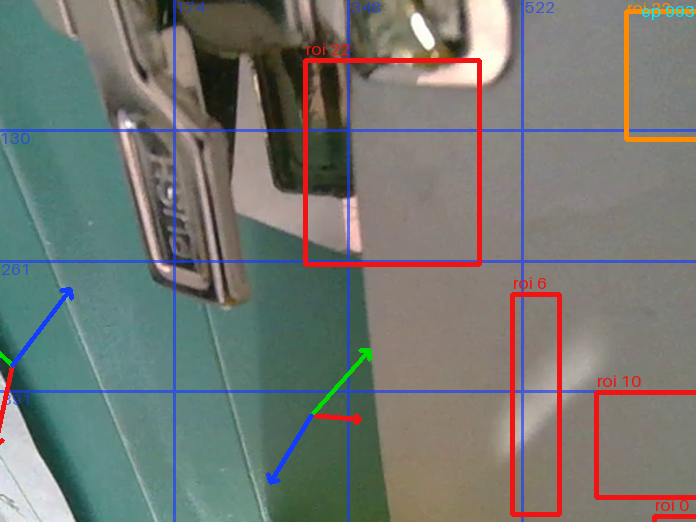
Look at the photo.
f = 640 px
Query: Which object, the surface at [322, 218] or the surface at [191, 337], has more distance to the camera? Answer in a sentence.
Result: The surface at [191, 337], it's more distant.
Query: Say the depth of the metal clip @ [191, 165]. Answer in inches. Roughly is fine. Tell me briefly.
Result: 2 inches or so.
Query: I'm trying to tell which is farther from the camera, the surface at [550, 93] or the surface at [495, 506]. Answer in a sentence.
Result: It would be the surface at [495, 506].
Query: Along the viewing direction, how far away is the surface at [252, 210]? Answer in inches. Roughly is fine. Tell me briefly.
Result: Roughly 2 inches from the viewpoint.
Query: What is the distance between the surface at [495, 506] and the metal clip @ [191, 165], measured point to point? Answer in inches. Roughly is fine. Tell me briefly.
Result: Straight line: 2 inches.
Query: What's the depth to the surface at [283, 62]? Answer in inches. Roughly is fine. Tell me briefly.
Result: Roughly 2 inches.
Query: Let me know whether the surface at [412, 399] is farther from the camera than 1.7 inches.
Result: yes
